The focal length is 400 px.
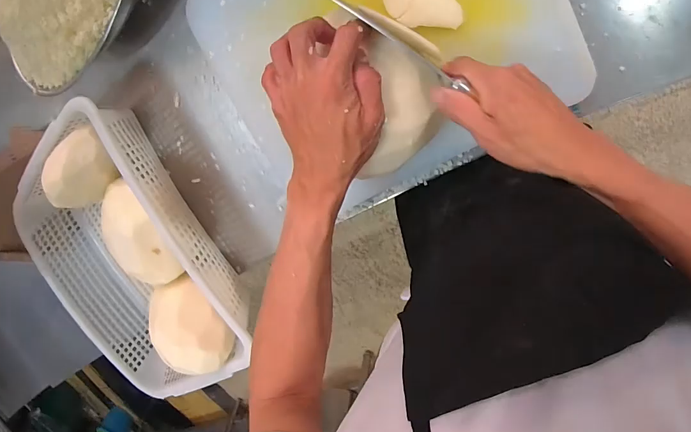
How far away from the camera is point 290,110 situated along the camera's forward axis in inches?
12.37

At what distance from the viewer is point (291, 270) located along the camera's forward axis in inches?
13.41

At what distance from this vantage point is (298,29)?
0.291 metres

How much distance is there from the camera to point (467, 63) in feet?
0.959

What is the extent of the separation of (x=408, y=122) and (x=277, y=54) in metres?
0.130

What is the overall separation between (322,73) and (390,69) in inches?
2.61

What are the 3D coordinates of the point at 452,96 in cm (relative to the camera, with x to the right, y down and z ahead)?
(8.0, -9.5, 29.2)

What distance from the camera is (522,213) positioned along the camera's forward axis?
34.2 cm

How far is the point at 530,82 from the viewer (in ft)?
0.867

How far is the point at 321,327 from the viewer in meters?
0.369

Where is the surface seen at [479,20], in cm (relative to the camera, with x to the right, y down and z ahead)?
(12.7, -21.1, 36.4)

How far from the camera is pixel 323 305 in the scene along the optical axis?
365 millimetres

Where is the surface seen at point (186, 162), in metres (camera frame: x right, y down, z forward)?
(-0.237, -0.077, 0.538)

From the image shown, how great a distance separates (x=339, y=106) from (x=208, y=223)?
1.200 ft

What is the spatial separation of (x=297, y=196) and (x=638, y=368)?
28.1cm

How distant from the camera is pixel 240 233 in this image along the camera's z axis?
22.86 inches
